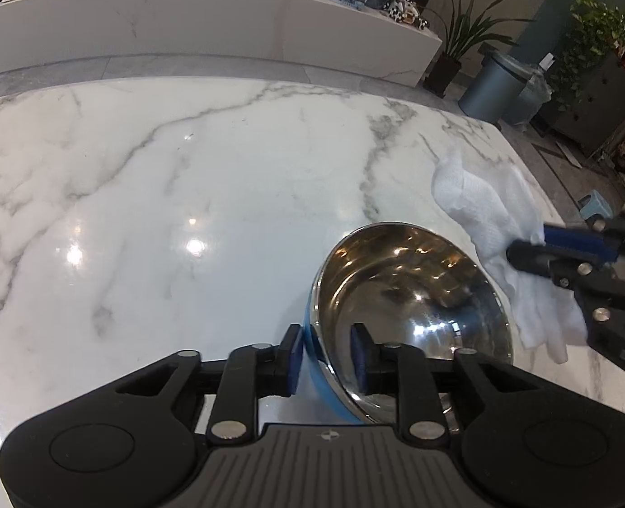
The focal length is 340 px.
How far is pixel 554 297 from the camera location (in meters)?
0.14

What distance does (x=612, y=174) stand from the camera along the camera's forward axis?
2.71 metres

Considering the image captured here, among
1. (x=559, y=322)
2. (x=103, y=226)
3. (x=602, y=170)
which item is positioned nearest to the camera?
(x=559, y=322)

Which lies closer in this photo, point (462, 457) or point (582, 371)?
point (462, 457)

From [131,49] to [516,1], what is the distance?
6.509 feet

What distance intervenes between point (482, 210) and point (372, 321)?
0.283ft

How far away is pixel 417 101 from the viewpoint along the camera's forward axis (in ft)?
4.65

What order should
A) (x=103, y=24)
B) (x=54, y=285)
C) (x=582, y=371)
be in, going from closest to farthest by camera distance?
(x=54, y=285) < (x=582, y=371) < (x=103, y=24)

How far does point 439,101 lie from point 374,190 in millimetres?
1517

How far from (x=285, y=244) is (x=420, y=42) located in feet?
4.81

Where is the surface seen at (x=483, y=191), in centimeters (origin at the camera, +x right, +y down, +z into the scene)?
(8.2, -3.0, 14.6)

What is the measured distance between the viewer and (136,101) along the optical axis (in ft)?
0.94

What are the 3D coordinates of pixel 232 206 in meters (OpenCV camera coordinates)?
(-0.062, -0.036, 0.255)

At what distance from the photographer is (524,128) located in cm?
178.8

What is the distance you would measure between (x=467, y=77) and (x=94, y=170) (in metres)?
2.09

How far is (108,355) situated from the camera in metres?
0.17

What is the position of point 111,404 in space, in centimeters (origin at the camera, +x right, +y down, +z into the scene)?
(-4.6, 3.4, 6.2)

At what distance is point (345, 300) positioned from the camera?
0.18 metres

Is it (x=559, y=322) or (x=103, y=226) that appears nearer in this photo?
(x=559, y=322)

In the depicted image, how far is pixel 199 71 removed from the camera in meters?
1.03

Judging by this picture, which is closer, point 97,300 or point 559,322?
point 559,322

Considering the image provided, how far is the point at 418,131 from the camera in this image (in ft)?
1.38

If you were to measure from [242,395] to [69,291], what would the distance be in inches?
6.83
